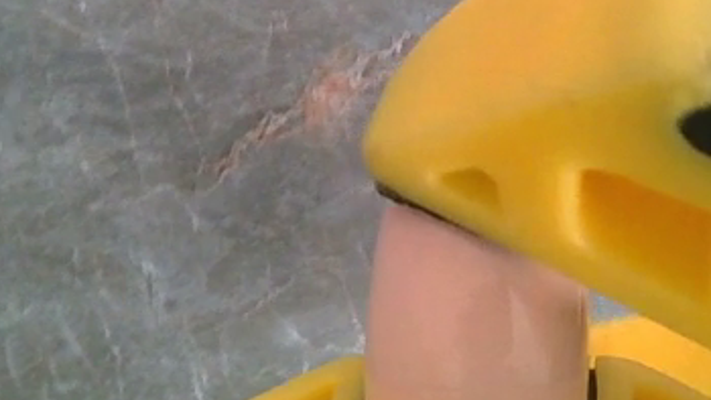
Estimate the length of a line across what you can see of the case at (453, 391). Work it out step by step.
Actual size ≈ 1.8 cm
Edges: (366, 388), (585, 396)
Apparent size = √((585 - 366)² + (396 - 388)²) = 219 px
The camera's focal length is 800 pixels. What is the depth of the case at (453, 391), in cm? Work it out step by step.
Depth = focal length · actual size / apparent size = 800 · 1.8 / 219 = 6.6 cm
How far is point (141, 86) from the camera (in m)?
0.14
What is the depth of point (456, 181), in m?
0.06
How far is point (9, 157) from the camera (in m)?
0.12
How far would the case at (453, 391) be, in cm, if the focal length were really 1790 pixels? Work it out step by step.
Depth = focal length · actual size / apparent size = 1790 · 1.8 / 219 = 14.7 cm
